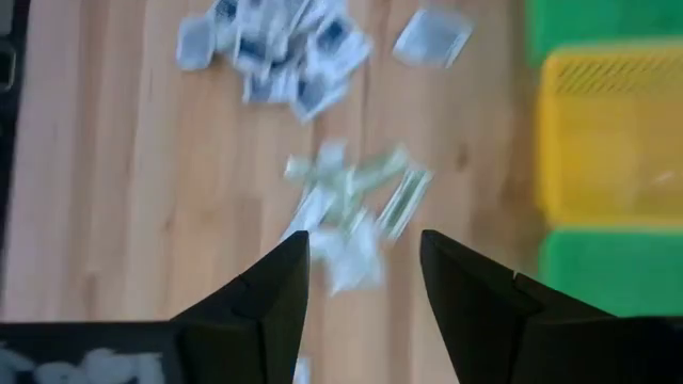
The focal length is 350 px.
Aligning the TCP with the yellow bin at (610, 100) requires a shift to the right.
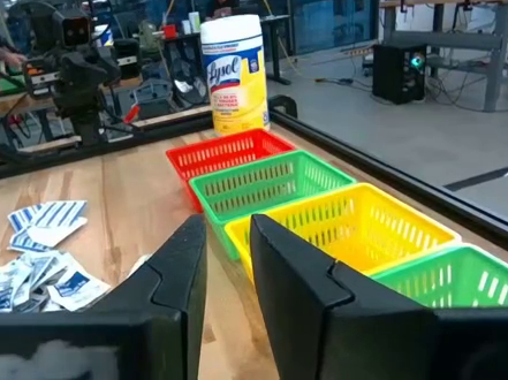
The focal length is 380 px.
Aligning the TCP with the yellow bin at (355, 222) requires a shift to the right.
